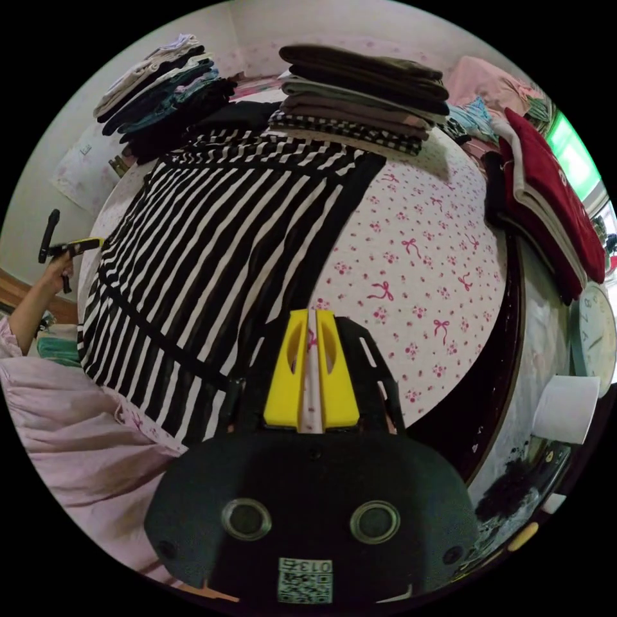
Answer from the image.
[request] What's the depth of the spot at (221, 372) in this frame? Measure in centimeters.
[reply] 16.4 centimeters
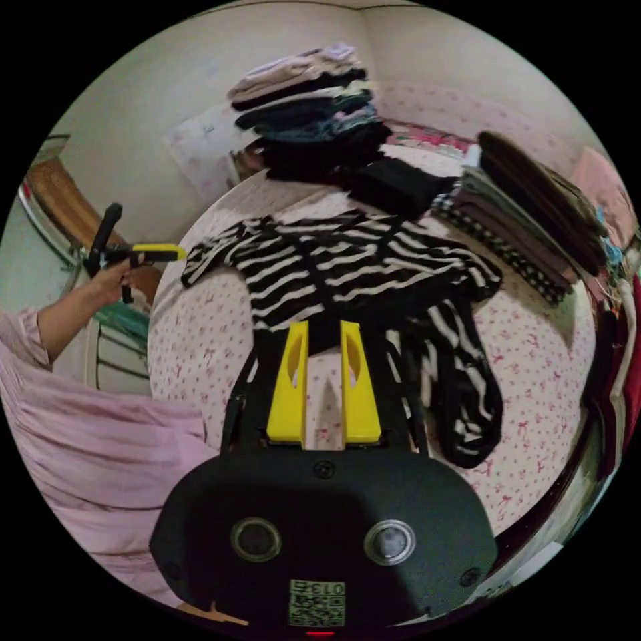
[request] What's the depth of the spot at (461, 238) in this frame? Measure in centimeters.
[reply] 25.4 centimeters
